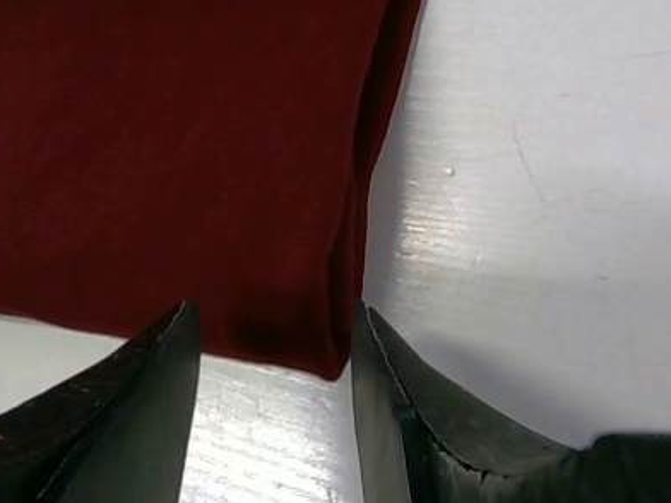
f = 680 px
Work out how far the point at (77, 89) is from the camera's viewpoint. In cm, please. 19.8 centimeters
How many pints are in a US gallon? There are 8 pints in a US gallon.
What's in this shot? A folded dark red cloth lies on a scuffed white surface, with two dark gripper fingers at the bottom of the frame.
farther from camera: the surface at (654, 79) than the surface at (124, 127)? Reply YES or NO. NO
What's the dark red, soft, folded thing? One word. Cloth
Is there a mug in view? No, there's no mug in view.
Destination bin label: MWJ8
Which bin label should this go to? It should go to bin MWJ8.
